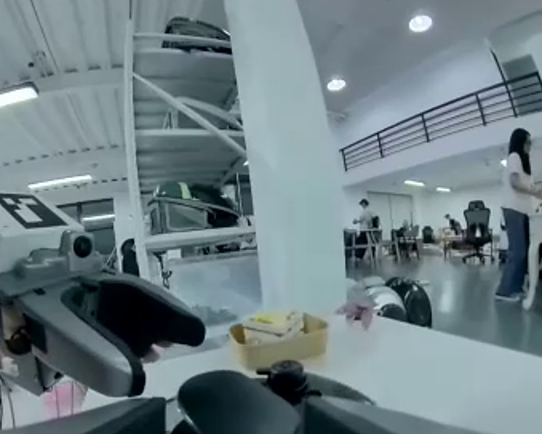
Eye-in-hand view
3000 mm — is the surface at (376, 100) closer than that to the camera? no
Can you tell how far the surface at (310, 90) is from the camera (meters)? 0.920 m
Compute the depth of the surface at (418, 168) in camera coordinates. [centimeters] 603.0 cm
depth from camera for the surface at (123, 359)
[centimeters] 8.6 cm
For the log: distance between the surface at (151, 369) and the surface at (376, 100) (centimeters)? 810.1 cm
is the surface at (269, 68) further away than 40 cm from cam yes
